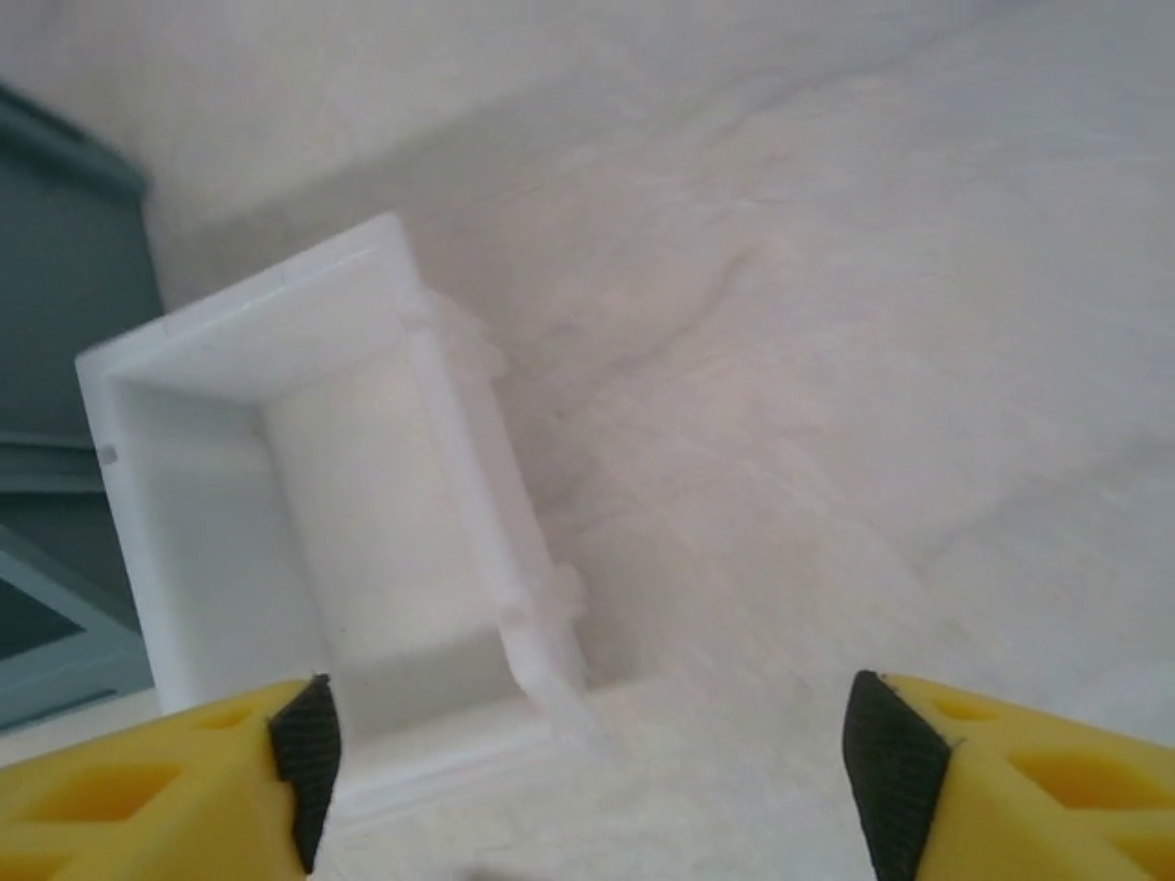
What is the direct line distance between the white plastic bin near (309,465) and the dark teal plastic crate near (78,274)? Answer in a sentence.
As the crow flies, the white plastic bin near (309,465) to the dark teal plastic crate near (78,274) is 11 centimetres.
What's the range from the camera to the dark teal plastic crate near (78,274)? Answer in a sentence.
In this image, the depth of the dark teal plastic crate near (78,274) is roughly 27 centimetres.
